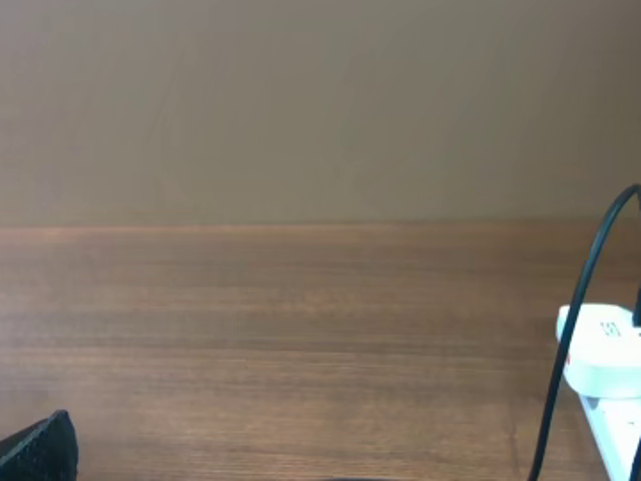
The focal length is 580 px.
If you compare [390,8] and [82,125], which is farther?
[82,125]

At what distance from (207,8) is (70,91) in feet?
0.579

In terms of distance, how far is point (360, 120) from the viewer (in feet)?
1.962

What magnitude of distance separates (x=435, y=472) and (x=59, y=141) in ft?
1.753

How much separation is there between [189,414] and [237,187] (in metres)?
0.317

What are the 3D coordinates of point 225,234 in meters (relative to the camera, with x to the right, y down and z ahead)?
(-0.103, -0.007, 0.640)

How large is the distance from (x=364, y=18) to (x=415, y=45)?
5.6 centimetres

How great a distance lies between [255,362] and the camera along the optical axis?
0.426m

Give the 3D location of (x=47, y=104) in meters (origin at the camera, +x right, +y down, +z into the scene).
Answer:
(-0.290, -0.145, 0.629)

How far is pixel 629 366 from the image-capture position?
31.4 centimetres

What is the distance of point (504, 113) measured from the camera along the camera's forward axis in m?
0.578

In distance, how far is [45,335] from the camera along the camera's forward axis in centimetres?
48.1

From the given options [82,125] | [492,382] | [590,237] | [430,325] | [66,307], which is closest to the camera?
[492,382]

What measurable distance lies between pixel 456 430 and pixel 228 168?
1.294 ft

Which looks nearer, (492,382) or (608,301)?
(492,382)

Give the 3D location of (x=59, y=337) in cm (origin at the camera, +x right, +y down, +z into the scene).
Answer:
(-20.9, 7.8, 47.7)

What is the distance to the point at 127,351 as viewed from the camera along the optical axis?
45.1 centimetres

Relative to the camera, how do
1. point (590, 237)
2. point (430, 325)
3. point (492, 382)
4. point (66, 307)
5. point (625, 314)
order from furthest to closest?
point (590, 237) > point (66, 307) > point (430, 325) > point (492, 382) > point (625, 314)

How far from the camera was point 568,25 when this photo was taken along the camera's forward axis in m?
0.534

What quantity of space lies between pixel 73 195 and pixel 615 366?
1.922 ft

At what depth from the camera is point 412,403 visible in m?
0.372

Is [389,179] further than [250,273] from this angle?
Yes

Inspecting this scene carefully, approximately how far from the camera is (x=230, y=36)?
1.886 feet
